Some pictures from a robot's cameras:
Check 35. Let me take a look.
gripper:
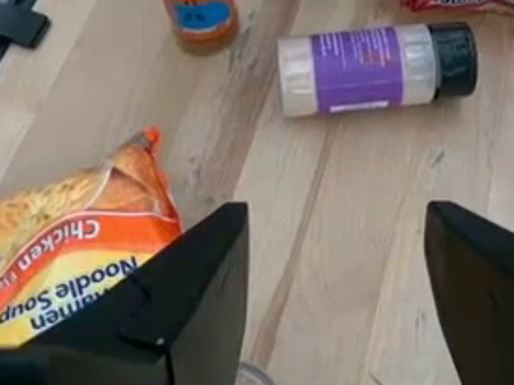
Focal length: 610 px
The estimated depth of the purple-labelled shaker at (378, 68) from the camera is 33.8 centimeters.
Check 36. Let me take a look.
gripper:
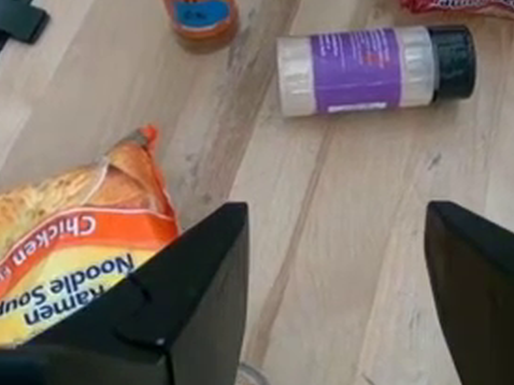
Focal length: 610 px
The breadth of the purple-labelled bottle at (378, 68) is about 4.6 centimeters.
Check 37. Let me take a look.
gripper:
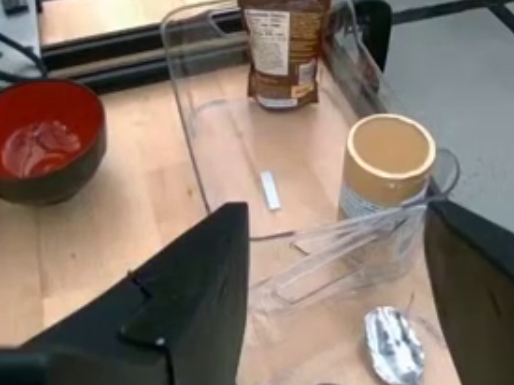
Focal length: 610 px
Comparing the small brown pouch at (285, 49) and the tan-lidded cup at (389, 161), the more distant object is the small brown pouch.
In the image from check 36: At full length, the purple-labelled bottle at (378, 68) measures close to 11.1 centimeters.
